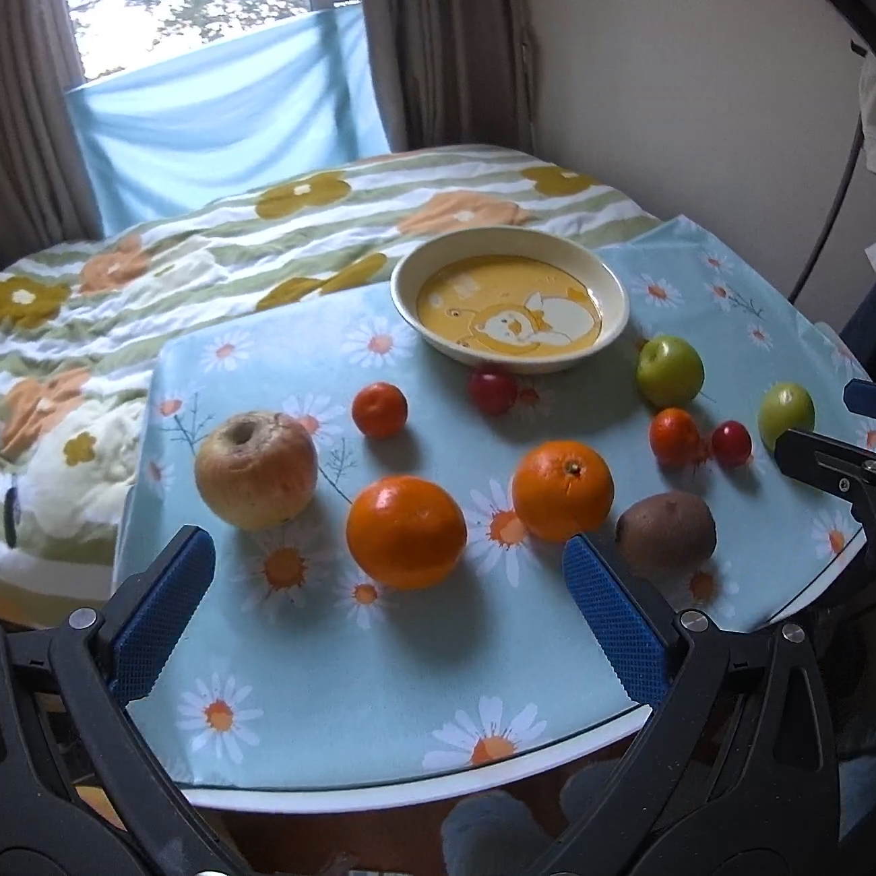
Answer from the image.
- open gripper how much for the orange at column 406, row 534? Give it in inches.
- 2.3 inches
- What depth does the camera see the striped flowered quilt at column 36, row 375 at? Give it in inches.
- 27.0 inches
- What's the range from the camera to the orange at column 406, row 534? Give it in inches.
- 7.3 inches
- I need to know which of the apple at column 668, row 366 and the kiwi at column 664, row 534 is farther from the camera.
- the apple
